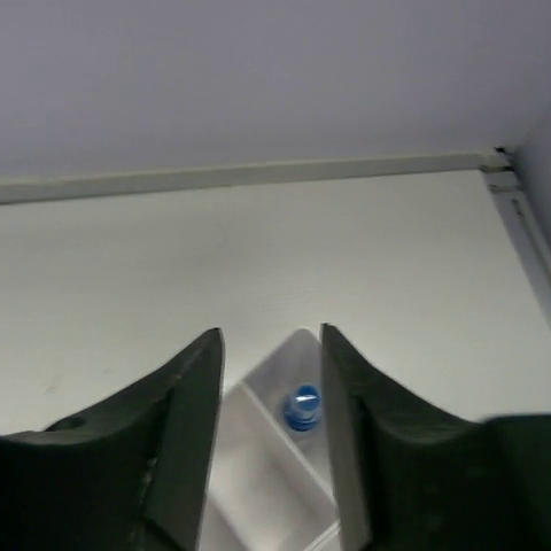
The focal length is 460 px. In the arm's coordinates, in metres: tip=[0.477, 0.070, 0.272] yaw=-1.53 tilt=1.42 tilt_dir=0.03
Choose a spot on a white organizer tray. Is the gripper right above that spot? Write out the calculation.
White organizer tray: at (270, 493)
Spot straight below the gripper: (268, 428)
Offset right in the image ≈ 0.003 m
Offset up in the image ≈ -0.022 m
Image right, in the arm's axes = (cos(yaw), sin(yaw)) = (cos(-1.53), sin(-1.53)) = (0.041, -0.999)
Image up, in the arm's axes = (-sin(yaw), cos(yaw)) = (0.999, 0.041)
Move = offset right * image right + offset up * image up = 0.003 * (0.041, -0.999) + (-0.022) * (0.999, 0.041) = (-0.022, -0.004) m
Goal = tip + move = (0.477, 0.070) + (-0.022, -0.004) = (0.455, 0.066) m
Distance to move = sqrt((-0.022)^2 + (-0.004)^2) = 0.022 m
Lined up (within 0.02 m)? 0.022 >= 0.02, so no
